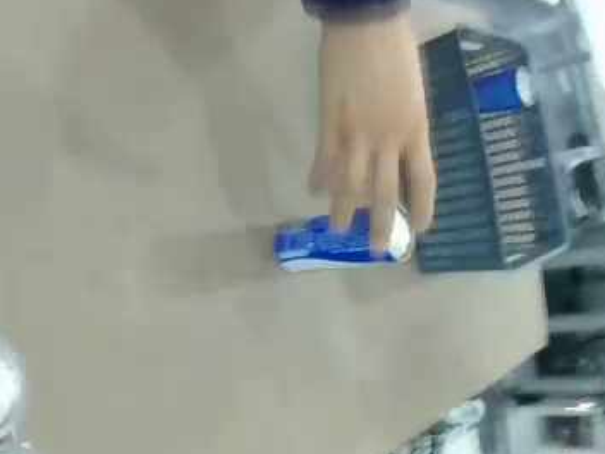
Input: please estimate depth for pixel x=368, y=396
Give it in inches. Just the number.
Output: 27.2
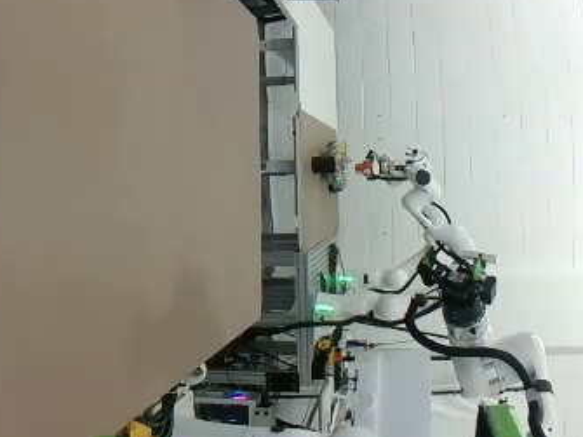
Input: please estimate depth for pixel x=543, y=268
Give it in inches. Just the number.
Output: 170.5
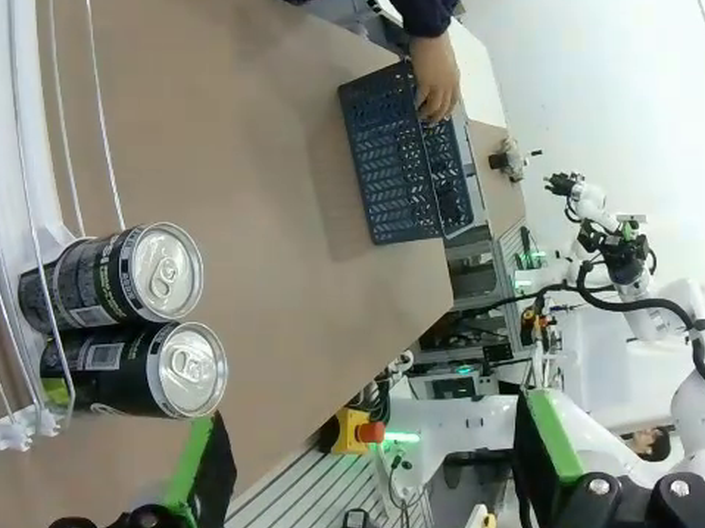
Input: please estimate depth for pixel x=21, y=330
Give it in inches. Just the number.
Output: 12.8
